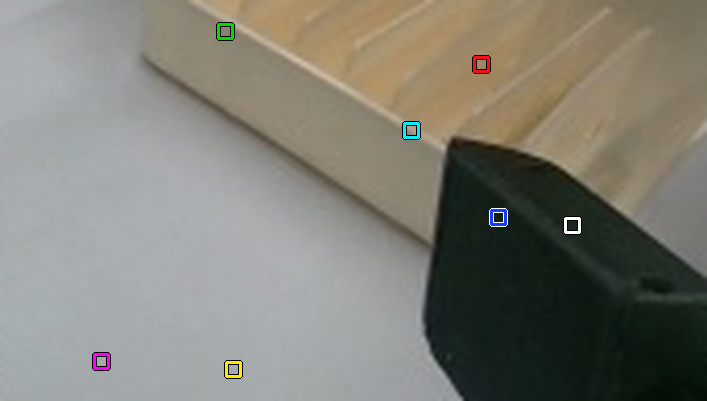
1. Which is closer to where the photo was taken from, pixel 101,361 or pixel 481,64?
pixel 101,361
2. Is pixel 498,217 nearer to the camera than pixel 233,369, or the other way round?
pixel 498,217
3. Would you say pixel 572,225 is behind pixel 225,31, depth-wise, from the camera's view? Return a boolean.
false
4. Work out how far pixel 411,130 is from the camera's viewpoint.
13.2 inches
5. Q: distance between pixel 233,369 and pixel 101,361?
1.8 inches
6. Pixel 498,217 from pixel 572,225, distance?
0.4 inches
